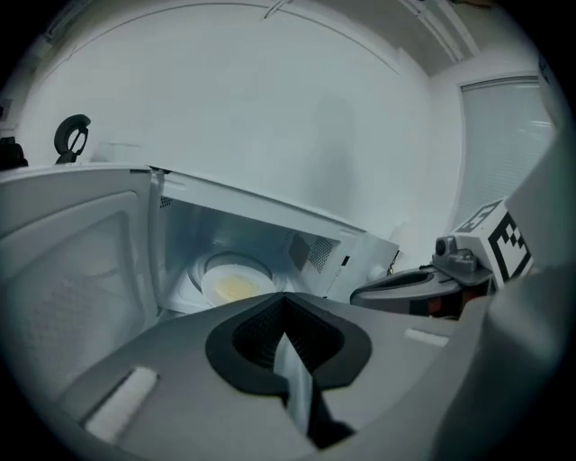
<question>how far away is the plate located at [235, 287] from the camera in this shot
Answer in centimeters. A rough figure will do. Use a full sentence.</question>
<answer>The photo places the plate located at [235, 287] at a depth of 25 cm.</answer>
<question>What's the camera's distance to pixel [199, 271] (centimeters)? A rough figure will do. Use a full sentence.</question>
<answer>Pixel [199, 271] has a depth from the camera of 26 cm.</answer>
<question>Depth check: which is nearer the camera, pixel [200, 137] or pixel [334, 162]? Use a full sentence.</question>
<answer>Of pixel [200, 137] and pixel [334, 162], the one in front from the camera's view is pixel [200, 137].</answer>
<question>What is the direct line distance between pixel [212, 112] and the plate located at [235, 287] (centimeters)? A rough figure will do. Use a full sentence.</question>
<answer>Between pixel [212, 112] and the plate located at [235, 287], the distance is 62 cm.</answer>
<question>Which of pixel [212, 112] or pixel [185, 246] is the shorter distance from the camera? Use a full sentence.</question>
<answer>Comparing pixel [212, 112] with pixel [185, 246], the nearer to the camera is pixel [185, 246].</answer>
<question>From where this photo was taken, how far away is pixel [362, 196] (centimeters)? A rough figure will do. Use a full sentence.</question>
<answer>The camera sees pixel [362, 196] at a depth of 63 cm.</answer>
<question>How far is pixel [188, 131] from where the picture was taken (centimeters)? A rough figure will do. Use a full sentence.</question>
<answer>The depth of pixel [188, 131] is 39 cm.</answer>
